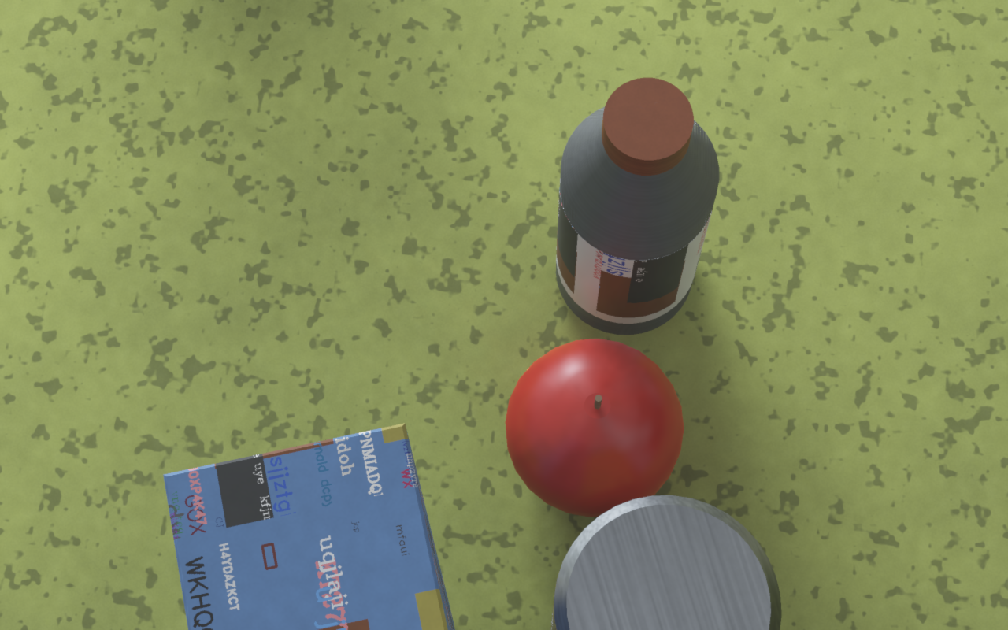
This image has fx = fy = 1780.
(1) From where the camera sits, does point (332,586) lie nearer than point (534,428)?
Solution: yes
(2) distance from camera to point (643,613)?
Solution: Estimated at 0.573 m.
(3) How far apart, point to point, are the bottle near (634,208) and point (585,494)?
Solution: Approximately 0.111 m.
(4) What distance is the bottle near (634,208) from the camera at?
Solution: About 0.610 m.
